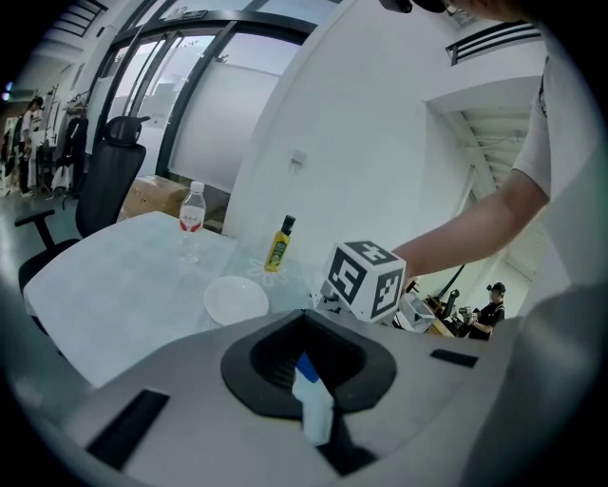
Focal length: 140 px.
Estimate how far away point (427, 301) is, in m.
2.004
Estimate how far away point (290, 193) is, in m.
1.059
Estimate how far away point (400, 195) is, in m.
1.142
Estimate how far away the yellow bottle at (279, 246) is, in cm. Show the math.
Actual size ≈ 20.4 cm
Endpoints: (270, 271), (290, 216)
Size in pixels = sqrt((290 - 270)^2 + (271 - 216)^2) = 59 px
Depth = focal length * actual size / size in pixels = 140 * 20.4 / 59 = 48.4 cm
